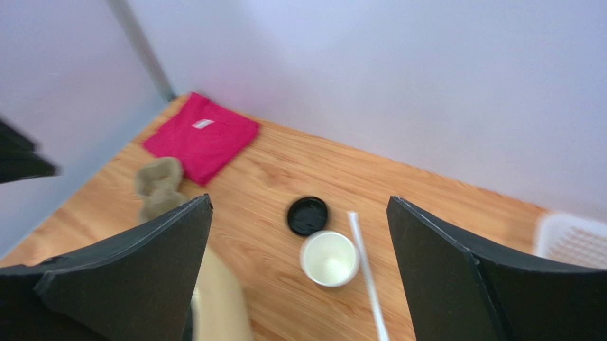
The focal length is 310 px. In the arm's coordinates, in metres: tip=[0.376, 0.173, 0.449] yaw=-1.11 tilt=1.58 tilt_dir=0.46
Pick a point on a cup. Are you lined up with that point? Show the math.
Cup: at (329, 258)
Where the gripper would land if lowered vertically: below the image
Gap right in the image ≈ 0.014 m
Gap up in the image ≈ 0.119 m
Image right, in the arm's axes = (cos(yaw), sin(yaw)) = (cos(-1.11), sin(-1.11)) = (0.445, -0.896)
Image up, in the arm's axes = (-sin(yaw), cos(yaw)) = (0.896, 0.445)
Move = gap right · image right + gap up · image up = 0.014 · (0.445, -0.896) + 0.119 · (0.896, 0.445) = (0.113, 0.040) m
New position = tip + move = (0.376, 0.173) + (0.113, 0.040) = (0.489, 0.213) m
Length of the move = √(0.113² + 0.040²) = 0.120 m
Lined up (within 0.02 m)? 0.120 ≥ 0.02, so no
